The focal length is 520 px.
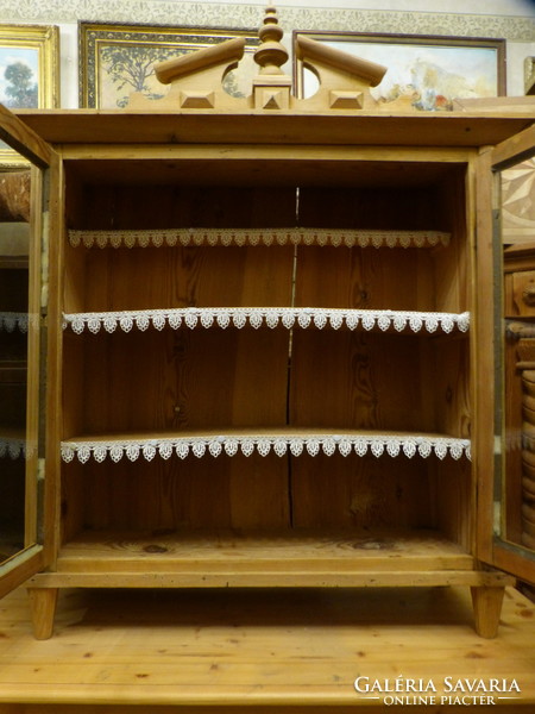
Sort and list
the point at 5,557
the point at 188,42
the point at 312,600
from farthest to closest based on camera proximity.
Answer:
the point at 188,42 → the point at 312,600 → the point at 5,557

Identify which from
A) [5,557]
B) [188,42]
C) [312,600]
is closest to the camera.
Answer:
[5,557]

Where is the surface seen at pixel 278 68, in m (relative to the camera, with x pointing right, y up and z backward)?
(0.03, 0.64, -1.16)

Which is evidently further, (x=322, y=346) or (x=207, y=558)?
(x=322, y=346)

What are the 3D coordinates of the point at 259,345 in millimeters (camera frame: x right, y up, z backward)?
(-21, 31, -1424)

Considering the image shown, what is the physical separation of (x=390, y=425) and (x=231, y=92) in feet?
3.55

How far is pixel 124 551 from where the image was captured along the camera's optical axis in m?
1.17

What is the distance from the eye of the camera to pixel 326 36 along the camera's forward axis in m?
1.57

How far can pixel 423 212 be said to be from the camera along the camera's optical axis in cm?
142

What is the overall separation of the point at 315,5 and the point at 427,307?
3.27ft

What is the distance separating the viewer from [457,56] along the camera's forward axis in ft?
5.25

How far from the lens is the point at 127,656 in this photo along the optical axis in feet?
3.39

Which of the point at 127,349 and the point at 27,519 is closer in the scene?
the point at 27,519

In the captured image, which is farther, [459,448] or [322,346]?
[322,346]

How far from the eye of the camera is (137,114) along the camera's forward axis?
1.05 meters

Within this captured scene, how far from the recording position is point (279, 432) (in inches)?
47.0

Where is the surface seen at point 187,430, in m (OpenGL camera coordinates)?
(-0.20, -0.19, -1.33)

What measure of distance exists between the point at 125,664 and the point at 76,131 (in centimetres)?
108

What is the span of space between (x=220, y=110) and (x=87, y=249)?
55 centimetres

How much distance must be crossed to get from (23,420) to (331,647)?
0.78 m

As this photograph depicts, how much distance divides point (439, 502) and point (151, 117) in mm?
1152

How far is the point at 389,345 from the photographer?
1431 millimetres

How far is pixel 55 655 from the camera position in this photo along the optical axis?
1.03 m
